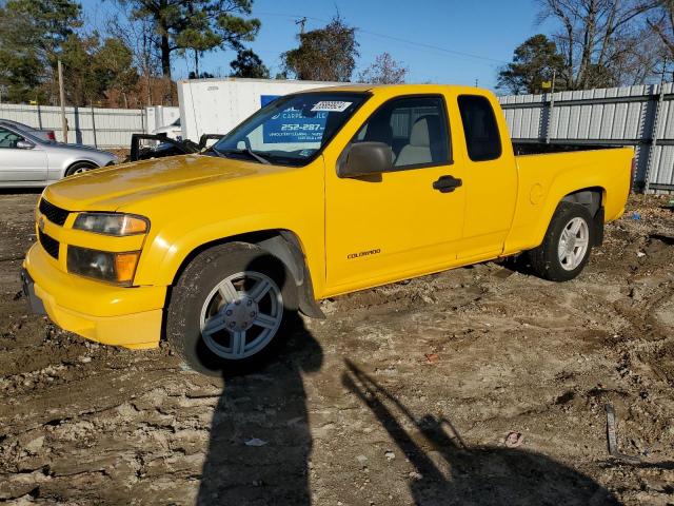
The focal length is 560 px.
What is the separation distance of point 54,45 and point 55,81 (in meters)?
2.95

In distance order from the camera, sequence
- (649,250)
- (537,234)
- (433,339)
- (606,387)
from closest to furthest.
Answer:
(606,387) < (433,339) < (537,234) < (649,250)

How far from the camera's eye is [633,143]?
39.2ft

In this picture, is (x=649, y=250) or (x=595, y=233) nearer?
(x=595, y=233)

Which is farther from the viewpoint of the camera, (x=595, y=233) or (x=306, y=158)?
(x=595, y=233)

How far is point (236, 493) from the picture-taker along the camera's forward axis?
2557mm

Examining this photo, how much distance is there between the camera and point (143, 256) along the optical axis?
123 inches

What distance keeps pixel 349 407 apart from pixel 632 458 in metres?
1.53

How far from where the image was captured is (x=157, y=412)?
3221 mm

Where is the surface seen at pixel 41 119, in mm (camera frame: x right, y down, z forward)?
(-13712, -6184, 25859)

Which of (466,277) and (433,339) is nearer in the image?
(433,339)

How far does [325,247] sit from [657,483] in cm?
228

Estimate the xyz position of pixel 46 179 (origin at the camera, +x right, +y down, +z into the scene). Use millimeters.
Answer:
(-5802, -1464, 11141)

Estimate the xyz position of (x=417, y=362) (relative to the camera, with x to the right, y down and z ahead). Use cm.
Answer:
(57, 77, 395)

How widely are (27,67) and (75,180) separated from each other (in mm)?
38413

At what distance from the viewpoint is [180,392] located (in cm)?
344

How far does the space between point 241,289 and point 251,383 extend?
606 millimetres

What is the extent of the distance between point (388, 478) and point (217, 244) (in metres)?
1.73

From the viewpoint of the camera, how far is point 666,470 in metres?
2.76

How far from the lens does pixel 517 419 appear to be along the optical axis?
10.7ft

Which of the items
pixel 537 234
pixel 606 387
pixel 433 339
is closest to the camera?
pixel 606 387

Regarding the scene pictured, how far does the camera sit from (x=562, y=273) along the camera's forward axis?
566 centimetres

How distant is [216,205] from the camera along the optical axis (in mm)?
3342
